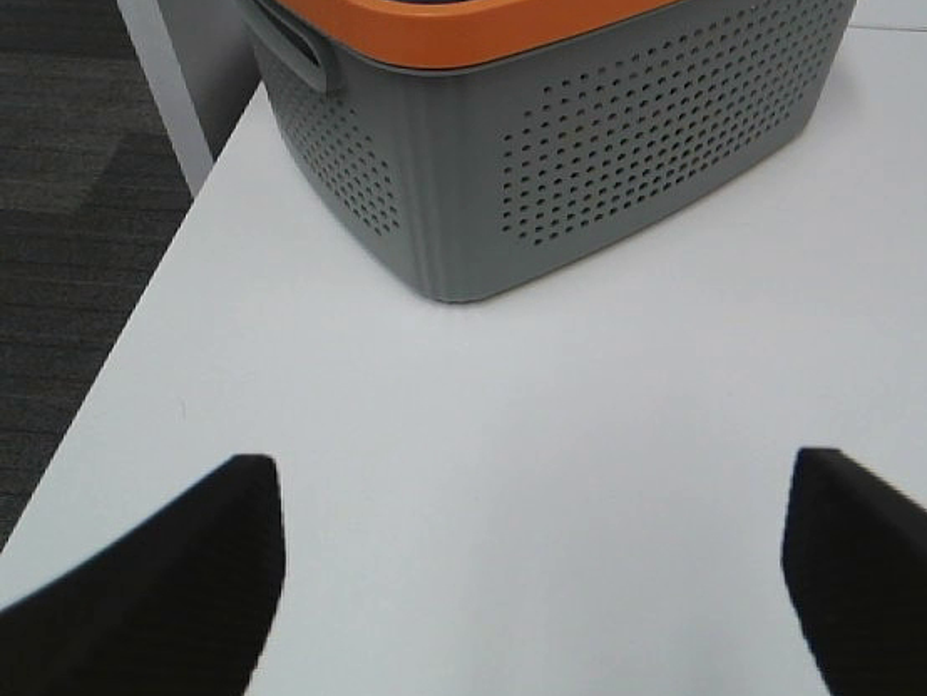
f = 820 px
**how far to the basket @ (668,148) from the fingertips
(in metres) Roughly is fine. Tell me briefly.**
Around 0.37 m to the basket.

